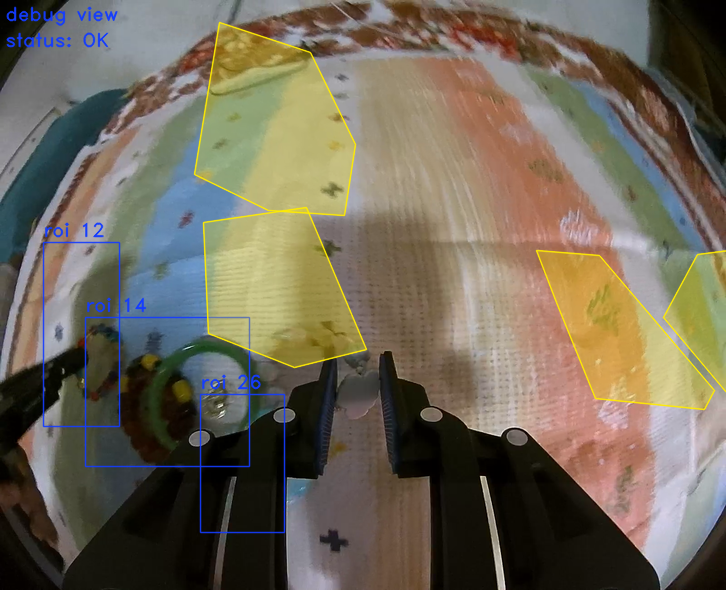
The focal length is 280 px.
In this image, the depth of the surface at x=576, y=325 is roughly 13.8 centimeters.
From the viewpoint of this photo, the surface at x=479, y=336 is 14.3 centimeters away.
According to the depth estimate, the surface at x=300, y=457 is 6.5 centimeters from the camera.
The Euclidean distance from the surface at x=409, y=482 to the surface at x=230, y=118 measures 41.4 centimeters.
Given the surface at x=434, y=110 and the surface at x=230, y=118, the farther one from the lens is the surface at x=230, y=118.
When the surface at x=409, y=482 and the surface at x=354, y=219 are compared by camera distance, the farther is the surface at x=354, y=219.
